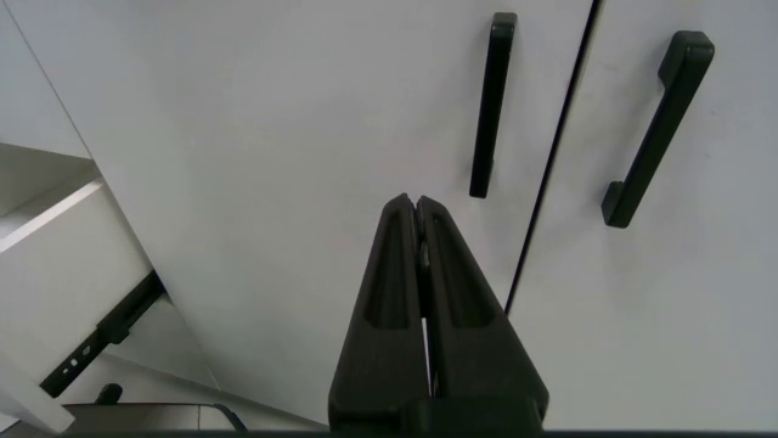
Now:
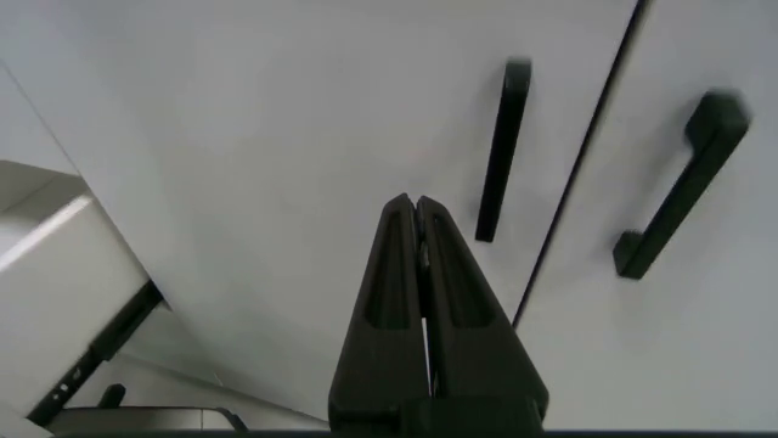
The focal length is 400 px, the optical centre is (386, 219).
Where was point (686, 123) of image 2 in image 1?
[659, 64]
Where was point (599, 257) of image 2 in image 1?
[588, 212]
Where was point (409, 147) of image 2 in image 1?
[405, 108]
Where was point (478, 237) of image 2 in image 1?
[472, 193]
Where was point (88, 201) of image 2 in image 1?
[98, 186]
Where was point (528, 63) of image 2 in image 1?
[513, 14]
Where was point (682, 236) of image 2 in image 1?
[665, 187]
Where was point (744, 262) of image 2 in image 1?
[725, 211]
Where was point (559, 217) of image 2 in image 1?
[549, 174]
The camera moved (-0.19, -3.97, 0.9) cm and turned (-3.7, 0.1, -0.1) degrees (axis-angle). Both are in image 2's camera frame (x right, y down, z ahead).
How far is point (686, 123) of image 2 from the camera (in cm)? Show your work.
In image 1: (659, 64)
Lens distortion: small
With the camera's turn undone = (659, 64) rotated by (3.7, -0.1, 0.1) degrees = (666, 34)
Shift in y = 34 - 123 = -89 px
Pixels from centre = 34 - 219 = -185 px
Depth = (focal length * move down - pixels from centre * move ahead) / shift = (400 * (-3.97) - (-185) * 0.9) / (-89) = (-1588 - (-166.5)) / (-89) = -1421.5 / (-89) = 16.0 cm
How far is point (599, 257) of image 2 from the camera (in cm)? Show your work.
In image 1: (588, 212)
Lens distortion: small
With the camera's turn undone = (588, 212) rotated by (3.7, -0.1, 0.1) degrees = (588, 186)
Shift in y = 186 - 257 = -71 px
Pixels from centre = 186 - 219 = -33 px
Depth = (focal length * move down - pixels from centre * move ahead) / shift = (400 * (-3.97) - (-33) * 0.9) / (-71) = (-1588 - (-29.7)) / (-71) = -1558.3 / (-71) = 21.9 cm
